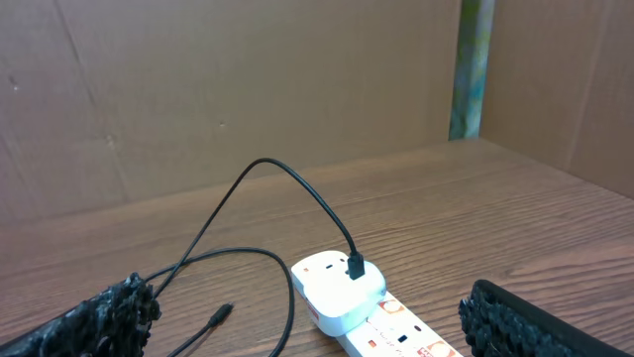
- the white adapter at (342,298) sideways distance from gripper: Right 2.2 cm
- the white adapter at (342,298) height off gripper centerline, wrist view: Down 12.9 cm
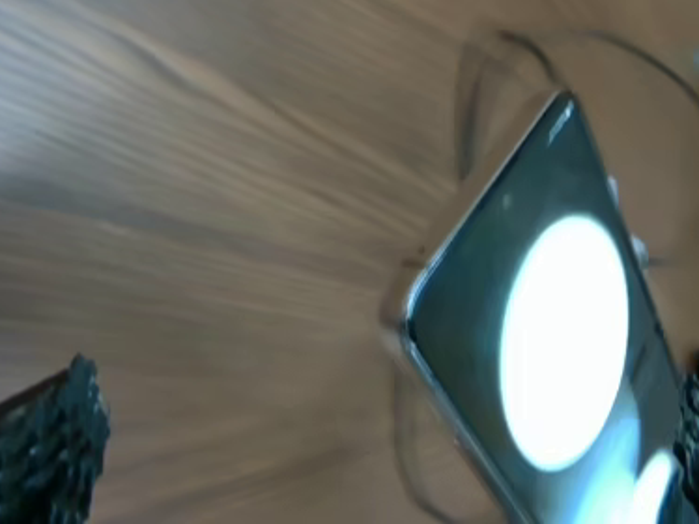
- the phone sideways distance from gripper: Right 2.9 cm
